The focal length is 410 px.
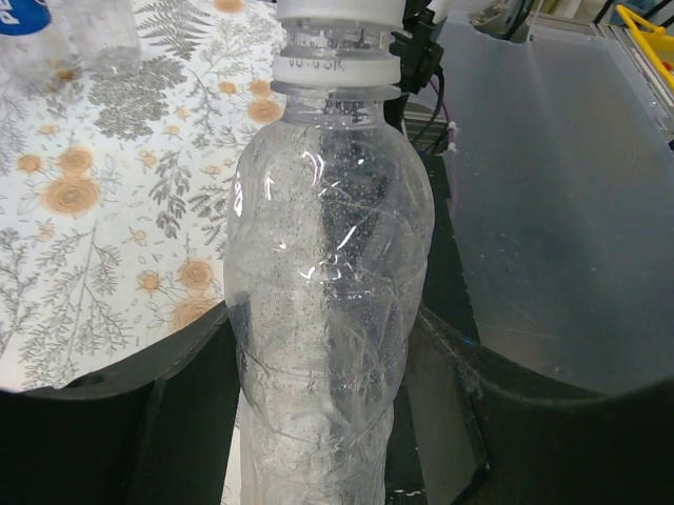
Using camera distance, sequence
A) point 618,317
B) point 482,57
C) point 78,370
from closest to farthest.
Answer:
point 78,370 → point 618,317 → point 482,57

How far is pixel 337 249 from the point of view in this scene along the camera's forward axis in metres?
0.09

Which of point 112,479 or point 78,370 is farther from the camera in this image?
point 78,370

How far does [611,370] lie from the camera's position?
391 millimetres

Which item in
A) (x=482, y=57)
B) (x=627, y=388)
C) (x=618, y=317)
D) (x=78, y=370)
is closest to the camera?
(x=78, y=370)

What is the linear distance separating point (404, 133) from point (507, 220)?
0.522ft

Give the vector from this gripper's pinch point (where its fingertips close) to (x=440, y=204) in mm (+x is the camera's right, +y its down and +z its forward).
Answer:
(125, -75, 305)

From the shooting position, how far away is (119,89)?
452 millimetres

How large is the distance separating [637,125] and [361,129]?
2.334 feet

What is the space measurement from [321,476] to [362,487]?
0.052 feet

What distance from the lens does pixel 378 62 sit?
0.09 m

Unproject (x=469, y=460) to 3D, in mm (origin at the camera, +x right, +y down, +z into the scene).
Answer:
(26, 37, 75)

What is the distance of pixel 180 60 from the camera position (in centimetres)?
49.5

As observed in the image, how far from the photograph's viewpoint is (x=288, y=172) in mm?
94

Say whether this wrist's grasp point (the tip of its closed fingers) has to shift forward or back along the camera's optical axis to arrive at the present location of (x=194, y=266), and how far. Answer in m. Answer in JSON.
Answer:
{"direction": "forward", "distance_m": 0.213}

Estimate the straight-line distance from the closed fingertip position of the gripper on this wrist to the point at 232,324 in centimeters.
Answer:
4.0

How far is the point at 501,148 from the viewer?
526mm

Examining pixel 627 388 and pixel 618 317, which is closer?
pixel 627 388

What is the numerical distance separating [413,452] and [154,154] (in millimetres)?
367

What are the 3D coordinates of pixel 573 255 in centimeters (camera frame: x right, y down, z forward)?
(27.3, -0.1, 45.8)

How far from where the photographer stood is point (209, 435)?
0.10 meters

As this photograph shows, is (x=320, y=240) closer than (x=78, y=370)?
Yes

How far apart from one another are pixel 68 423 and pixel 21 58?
1.612 feet

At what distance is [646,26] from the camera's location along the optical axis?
2.669 feet

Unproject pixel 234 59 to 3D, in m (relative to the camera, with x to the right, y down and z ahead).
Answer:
(-0.118, -0.246, 0.513)

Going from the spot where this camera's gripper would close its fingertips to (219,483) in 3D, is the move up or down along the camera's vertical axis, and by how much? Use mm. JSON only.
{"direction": "down", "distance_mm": 43}

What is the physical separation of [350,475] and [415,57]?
36.1 cm
